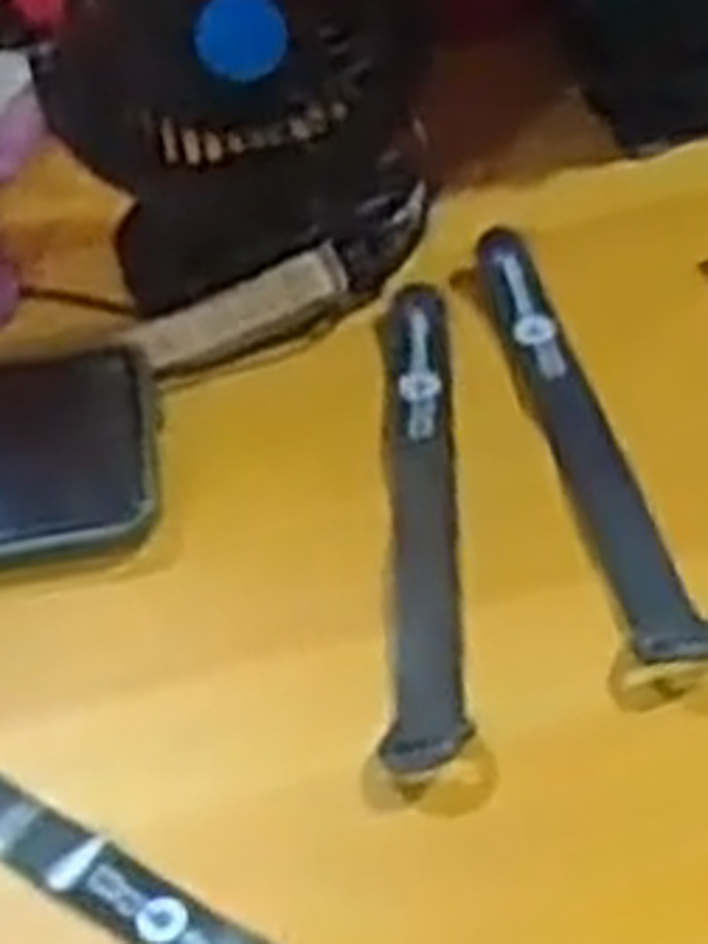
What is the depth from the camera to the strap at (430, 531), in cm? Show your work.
Edge pixels: (430, 286), (424, 779)
Physical span across the view: about 15.0 cm
Apparent span = sqrt((430 - 424)^2 + (779 - 286)^2) = 493 px
Focal length: about 2030 px
Distance from the camera = focal length * physical span / apparent span = 2030 * 15.0 / 493 = 61.8 cm
